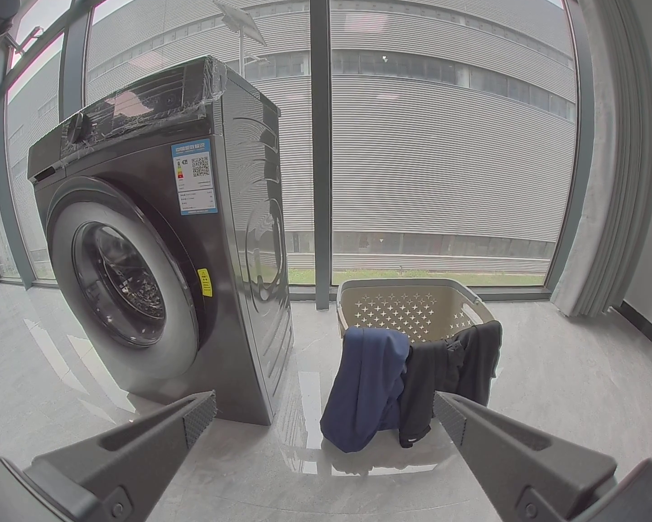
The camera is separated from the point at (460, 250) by 117.5 centimetres.
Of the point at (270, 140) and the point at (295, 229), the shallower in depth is the point at (270, 140).
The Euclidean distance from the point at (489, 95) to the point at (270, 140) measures 109.0 centimetres.
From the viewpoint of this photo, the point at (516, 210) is 107.2 centimetres away.
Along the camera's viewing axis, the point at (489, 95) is 86.2 centimetres out.
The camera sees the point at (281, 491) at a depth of 40.4 centimetres.
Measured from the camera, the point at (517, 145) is 94.3 centimetres away.
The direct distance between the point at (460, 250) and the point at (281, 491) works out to 128.3 centimetres.
